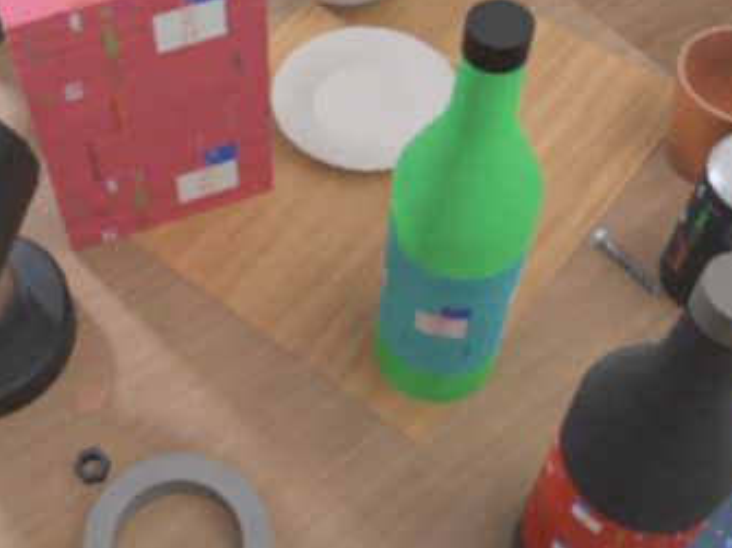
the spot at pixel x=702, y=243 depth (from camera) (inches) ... 27.9
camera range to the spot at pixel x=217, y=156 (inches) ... 29.2
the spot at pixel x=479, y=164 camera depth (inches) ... 21.2
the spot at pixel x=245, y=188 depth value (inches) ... 30.9
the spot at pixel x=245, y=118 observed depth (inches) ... 28.4
